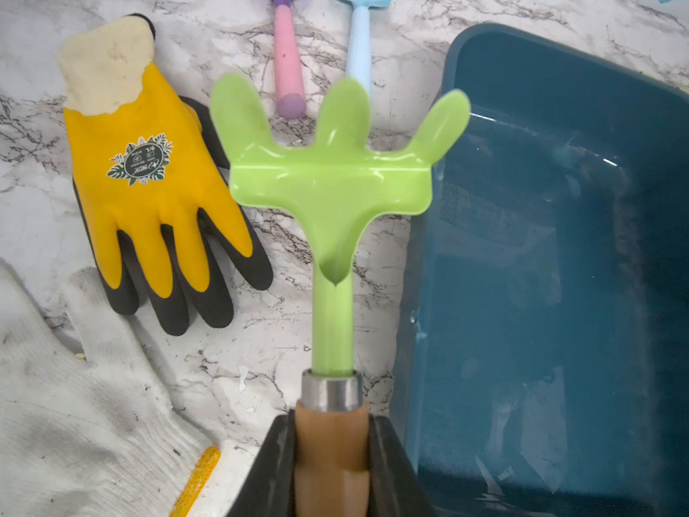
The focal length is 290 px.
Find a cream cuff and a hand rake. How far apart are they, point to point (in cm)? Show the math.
Cream cuff: at (109, 67), depth: about 21.2 cm
Hand rake: at (331, 179), depth: about 9.3 cm
Difference across the image: about 19.5 cm
Depth difference = 21.2 - 9.3 = 11.9 cm
Total distance = sqrt(difference across the image^2 + depth difference^2) = sqrt(19.5^2 + 11.9^2) = 22.8 cm
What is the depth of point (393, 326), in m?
0.226
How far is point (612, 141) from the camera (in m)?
0.280
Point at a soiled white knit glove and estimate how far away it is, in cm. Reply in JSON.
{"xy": [21, 380], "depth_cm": 17.5}
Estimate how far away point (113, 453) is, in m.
0.173
